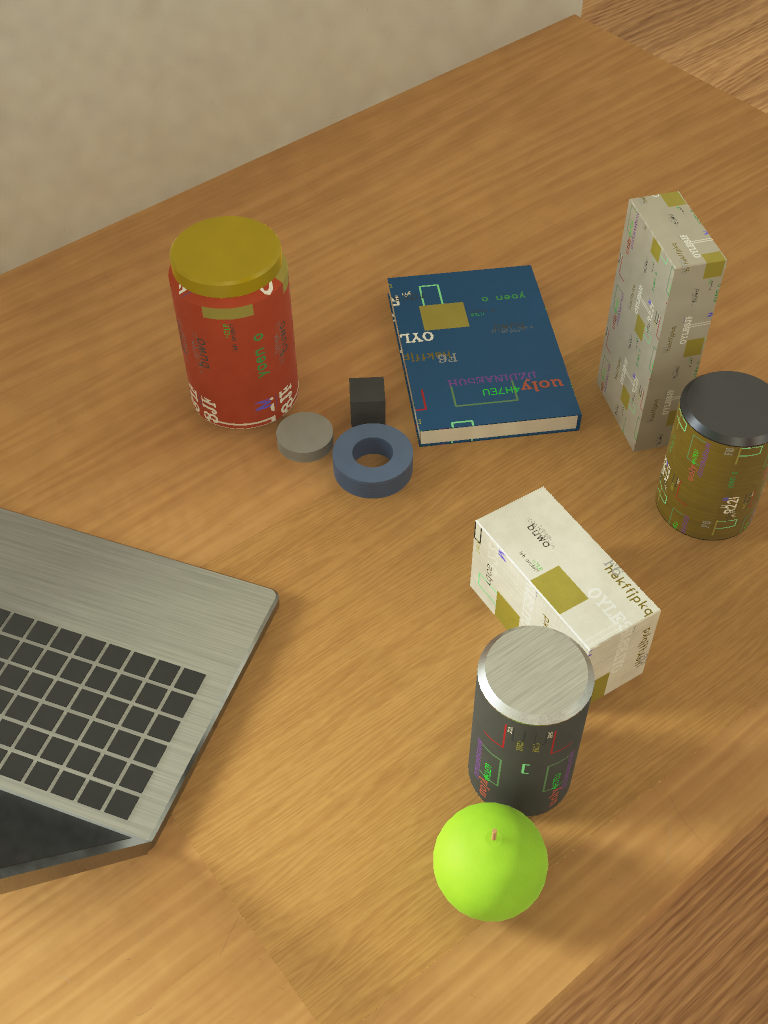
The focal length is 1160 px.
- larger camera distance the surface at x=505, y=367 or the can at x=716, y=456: surface at x=505, y=367
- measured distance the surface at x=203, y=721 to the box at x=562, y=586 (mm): 250
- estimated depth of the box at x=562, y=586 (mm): 750
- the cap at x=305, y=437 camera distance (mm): 926
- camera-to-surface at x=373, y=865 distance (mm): 709
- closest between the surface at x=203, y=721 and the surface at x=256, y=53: surface at x=203, y=721
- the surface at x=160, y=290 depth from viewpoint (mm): 1063
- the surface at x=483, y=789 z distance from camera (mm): 721
